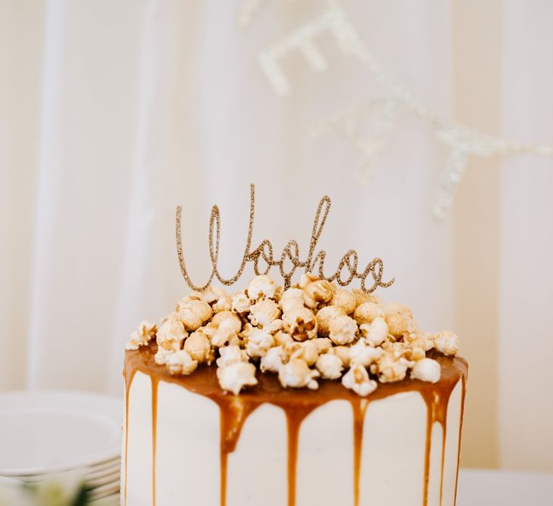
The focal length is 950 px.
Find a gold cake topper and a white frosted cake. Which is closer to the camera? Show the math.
Gold cake topper: pixel (285, 254), depth: about 52.8 cm
White frosted cake: pixel (291, 401), depth: about 43.1 cm
Compare the depths: 43.1 < 52.8
Answer: white frosted cake
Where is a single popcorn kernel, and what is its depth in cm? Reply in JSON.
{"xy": [236, 376], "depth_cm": 43.6}
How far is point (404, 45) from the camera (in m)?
0.712
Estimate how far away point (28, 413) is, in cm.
64.2
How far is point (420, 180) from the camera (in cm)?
71.2
